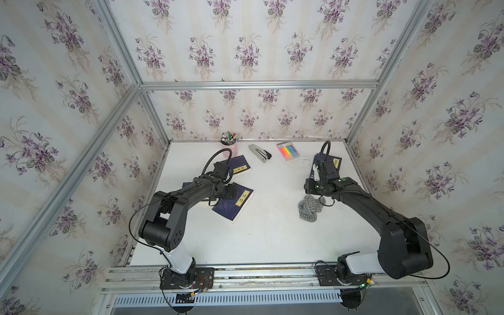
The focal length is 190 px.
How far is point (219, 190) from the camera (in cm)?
71.1
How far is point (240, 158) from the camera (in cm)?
114.0
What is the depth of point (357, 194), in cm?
56.7
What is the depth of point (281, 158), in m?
1.155
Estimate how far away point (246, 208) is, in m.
0.941
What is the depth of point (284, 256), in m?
0.819
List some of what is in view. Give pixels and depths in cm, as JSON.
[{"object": "grey black stapler", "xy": [263, 157], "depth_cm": 112.1}]
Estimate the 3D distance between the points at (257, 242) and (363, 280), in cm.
43.0
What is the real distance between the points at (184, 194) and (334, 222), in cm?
72.5
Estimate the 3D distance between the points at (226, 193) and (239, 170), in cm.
23.9
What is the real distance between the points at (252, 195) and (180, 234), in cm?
51.7
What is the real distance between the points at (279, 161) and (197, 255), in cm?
64.6
